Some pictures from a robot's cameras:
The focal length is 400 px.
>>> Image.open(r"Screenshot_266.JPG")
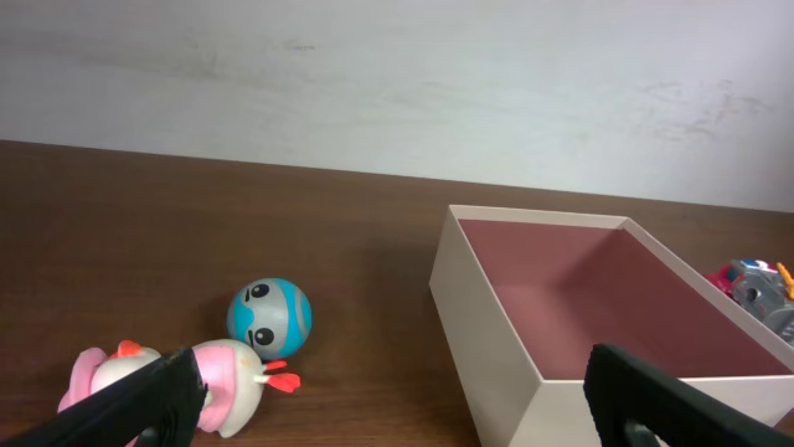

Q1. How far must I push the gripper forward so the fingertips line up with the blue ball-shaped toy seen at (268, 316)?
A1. 143 millimeters.

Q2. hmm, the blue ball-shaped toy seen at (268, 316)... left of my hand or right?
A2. Left.

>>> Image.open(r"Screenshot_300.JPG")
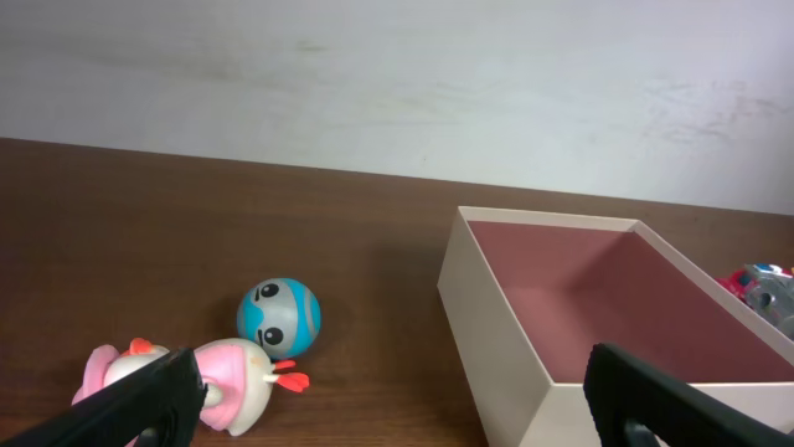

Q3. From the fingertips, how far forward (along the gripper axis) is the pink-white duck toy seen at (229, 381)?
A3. 96 millimeters.

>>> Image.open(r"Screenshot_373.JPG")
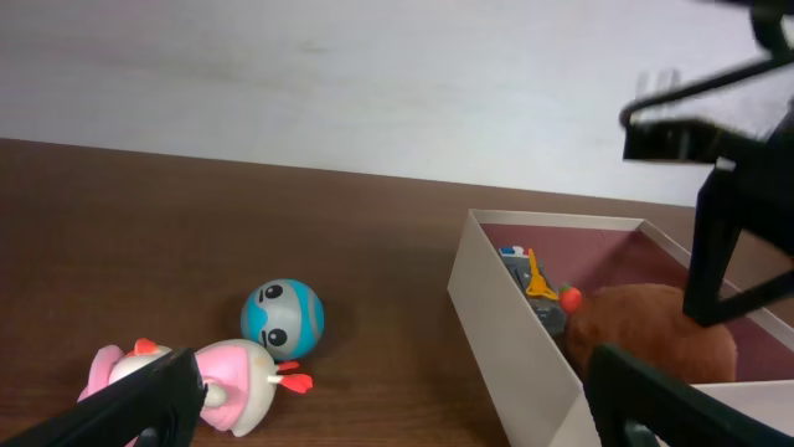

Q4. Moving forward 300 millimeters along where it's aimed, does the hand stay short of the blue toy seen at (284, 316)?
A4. No.

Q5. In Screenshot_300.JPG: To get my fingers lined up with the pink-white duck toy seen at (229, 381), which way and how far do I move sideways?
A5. Left: 96 millimeters.

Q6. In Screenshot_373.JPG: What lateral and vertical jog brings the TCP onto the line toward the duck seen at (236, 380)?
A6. Left: 93 millimeters, down: 111 millimeters.

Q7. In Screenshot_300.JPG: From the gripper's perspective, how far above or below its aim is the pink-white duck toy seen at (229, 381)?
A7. Down: 110 millimeters.

